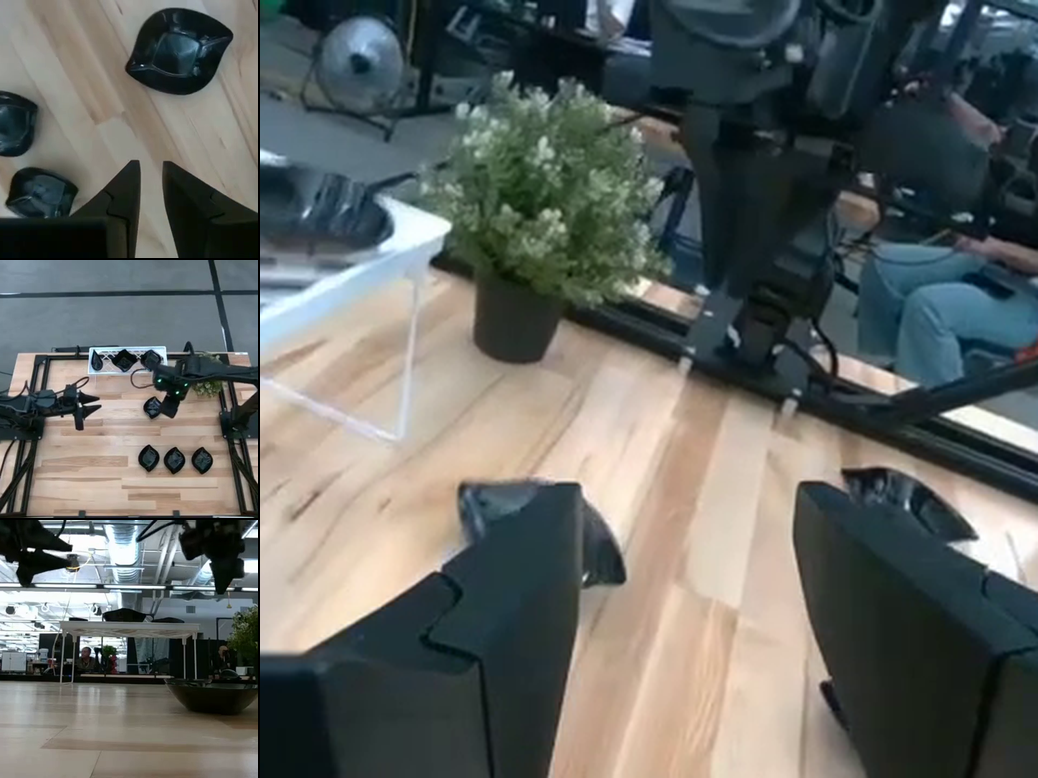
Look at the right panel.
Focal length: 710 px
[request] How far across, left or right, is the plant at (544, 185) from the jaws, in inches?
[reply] 2.8 inches to the left, roughly.
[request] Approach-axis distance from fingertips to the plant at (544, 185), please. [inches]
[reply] 16.5 inches ahead.
